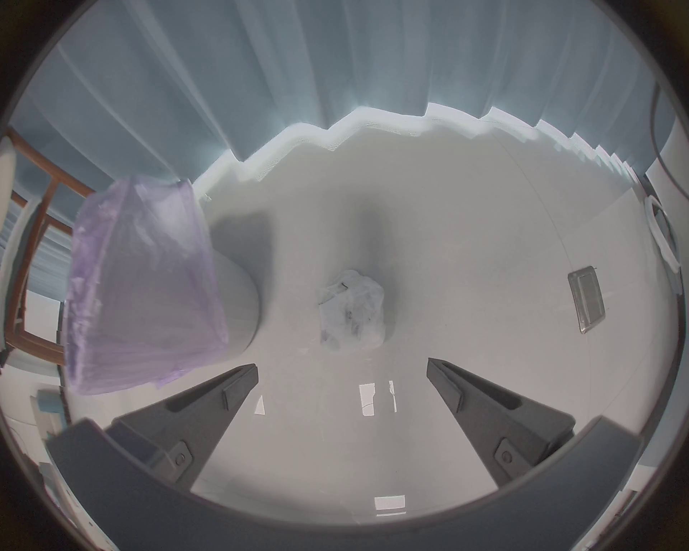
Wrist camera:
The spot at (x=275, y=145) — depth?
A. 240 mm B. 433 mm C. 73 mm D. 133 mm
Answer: B. 433 mm
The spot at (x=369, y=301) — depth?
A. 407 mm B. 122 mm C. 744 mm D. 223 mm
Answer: D. 223 mm
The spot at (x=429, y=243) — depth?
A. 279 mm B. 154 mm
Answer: A. 279 mm
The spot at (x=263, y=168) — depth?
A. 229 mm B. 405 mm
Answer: B. 405 mm
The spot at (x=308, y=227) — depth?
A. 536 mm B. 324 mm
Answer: B. 324 mm
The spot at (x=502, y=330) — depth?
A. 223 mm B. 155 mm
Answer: A. 223 mm
